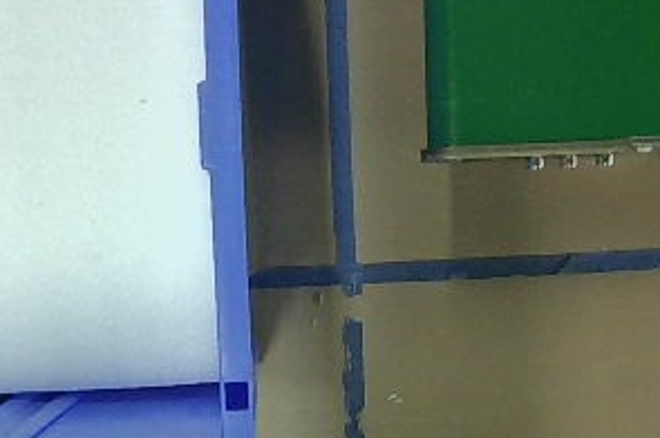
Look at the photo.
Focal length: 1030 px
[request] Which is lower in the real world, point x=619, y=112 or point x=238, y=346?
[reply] point x=619, y=112
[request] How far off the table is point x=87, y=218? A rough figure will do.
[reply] around 3 cm
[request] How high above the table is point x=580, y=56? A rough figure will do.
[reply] around 7 cm
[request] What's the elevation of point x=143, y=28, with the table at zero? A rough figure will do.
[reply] around 3 cm
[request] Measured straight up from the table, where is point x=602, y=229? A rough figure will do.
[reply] around 0 cm
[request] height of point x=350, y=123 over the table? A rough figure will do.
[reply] around 0 cm
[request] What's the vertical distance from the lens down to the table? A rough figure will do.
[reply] around 50 cm
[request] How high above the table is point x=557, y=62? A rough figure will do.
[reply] around 7 cm
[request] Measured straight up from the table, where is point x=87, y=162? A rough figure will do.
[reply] around 3 cm
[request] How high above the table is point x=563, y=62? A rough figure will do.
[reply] around 7 cm
